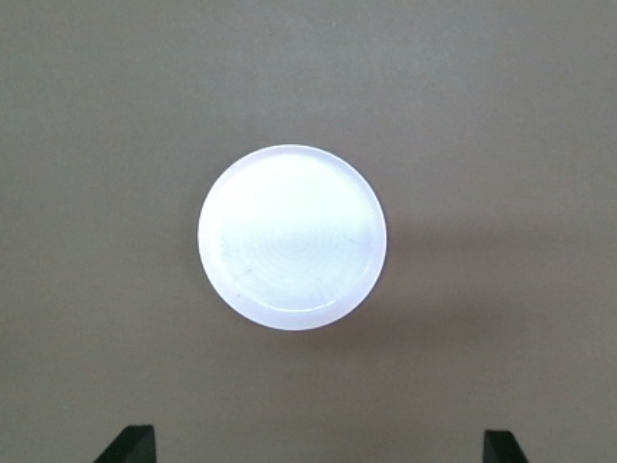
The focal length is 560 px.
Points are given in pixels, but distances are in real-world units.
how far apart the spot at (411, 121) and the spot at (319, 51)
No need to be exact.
11 centimetres
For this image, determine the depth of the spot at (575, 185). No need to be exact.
53 centimetres
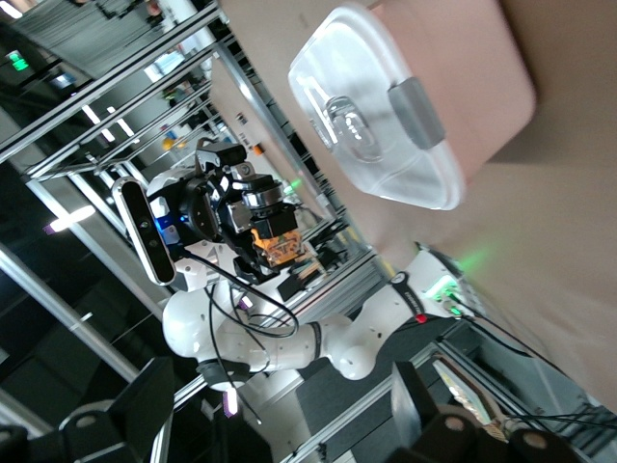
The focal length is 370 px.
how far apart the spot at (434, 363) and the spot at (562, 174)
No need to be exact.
173 centimetres
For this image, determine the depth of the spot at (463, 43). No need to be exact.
35 centimetres
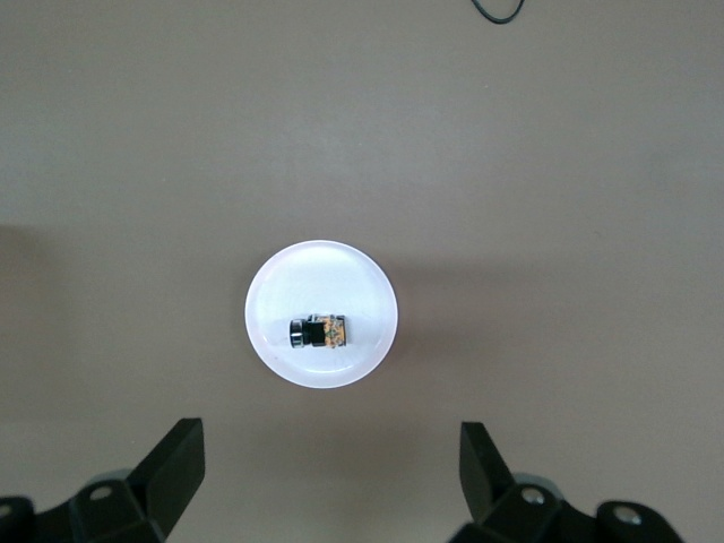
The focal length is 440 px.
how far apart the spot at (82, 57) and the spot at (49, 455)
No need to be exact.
51 centimetres
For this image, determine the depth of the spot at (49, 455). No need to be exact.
59 centimetres
